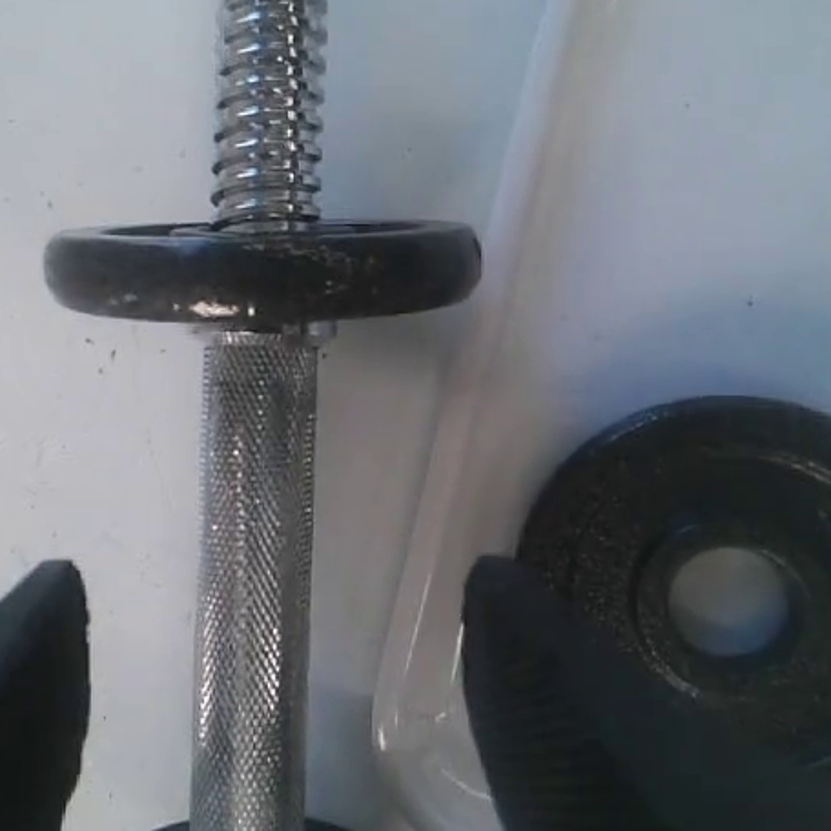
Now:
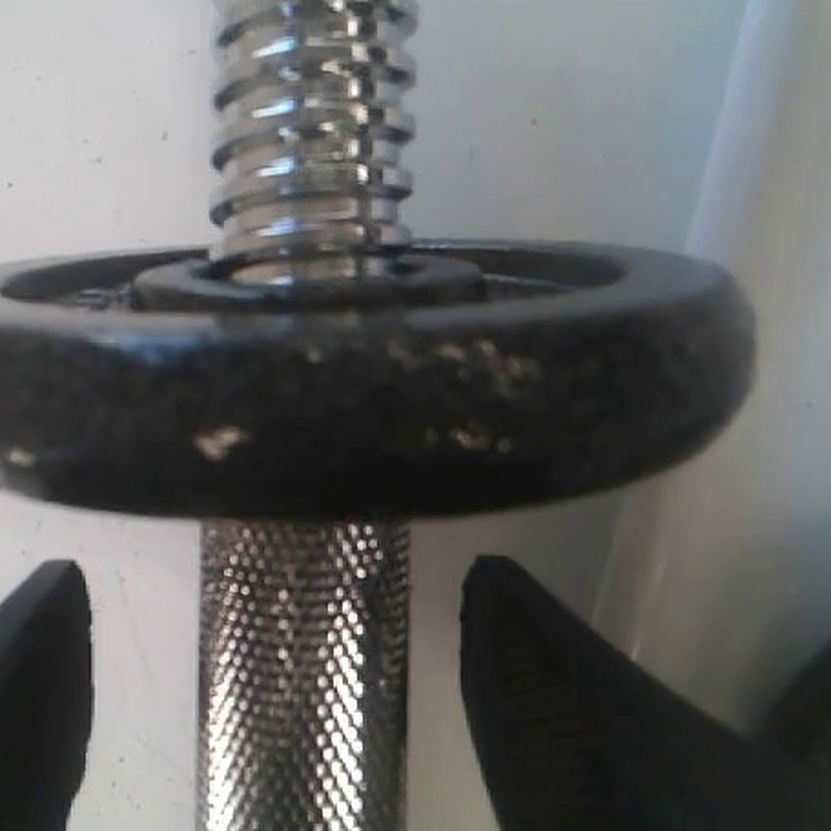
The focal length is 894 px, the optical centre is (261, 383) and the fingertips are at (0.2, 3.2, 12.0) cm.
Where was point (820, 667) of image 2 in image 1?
[561, 462]
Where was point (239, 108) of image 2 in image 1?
[227, 142]
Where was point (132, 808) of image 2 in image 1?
[156, 588]
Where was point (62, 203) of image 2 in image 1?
[119, 195]
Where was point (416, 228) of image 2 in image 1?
[325, 210]
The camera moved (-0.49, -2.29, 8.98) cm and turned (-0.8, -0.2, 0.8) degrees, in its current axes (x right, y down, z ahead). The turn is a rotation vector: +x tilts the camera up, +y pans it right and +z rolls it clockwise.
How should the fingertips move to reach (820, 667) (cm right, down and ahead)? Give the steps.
Match in image 1: (561, 462)
Lens distortion: small
With the camera's turn undone = (561, 462) rotated by (0.8, 0.2, -0.8) degrees = (565, 445)
Shift in x = 565 - 820 = -255 px
Pixels from centre = 565 - 261 = 304 px
Depth = (focal length · move right - pixels from centre · move ahead) / shift = (894 · (-0.49) - 304 · 8.98) / (-255) = (-438.06 - 2729.92) / (-255) = -3167.98 / (-255) = 12.4 cm
Right of the camera = (x - centre x) · depth / focal length = (820 - 261) · 12.4 / 894 = 7.8 cm
Down from the camera = (y - centre y) · depth / focal length = (667 - 383) · 12.4 / 894 = 3.9 cm
From the fingertips = (right, down, depth) - fingertips = (7.8, 3.9, 12.4) - (0.2, 3.2, 12.0) = (7.6, 0.7, 0.4) cm
If I closed now, would that point be between the fingertips? no
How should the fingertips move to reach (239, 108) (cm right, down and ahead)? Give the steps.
Match in image 1: (227, 142)
Lens distortion: small
With the camera's turn undone = (227, 142) rotated by (0.8, 0.2, -0.8) degrees = (227, 129)
Shift in y = 129 - 108 = 21 px
Pixels from centre = 129 - 383 = -254 px
Depth = (focal length · move down - pixels from centre · move ahead) / shift = (894 · (-2.29) - (-254) · 8.98) / 21 = (-2047.26 - (-2280.92)) / 21 = 233.66 / 21 = 11.1 cm
Right of the camera = (x - centre x) · depth / focal length = (239 - 261) · 11.1 / 894 = -0.3 cm
Down from the camera = (y - centre y) · depth / focal length = (108 - 383) · 11.1 / 894 = -3.4 cm
From the fingertips = (right, down, depth) - fingertips = (-0.3, -3.4, 11.1) - (0.2, 3.2, 12.0) = (-0.5, -6.6, -0.9) cm
If I closed now, would that point be between the fingertips? no
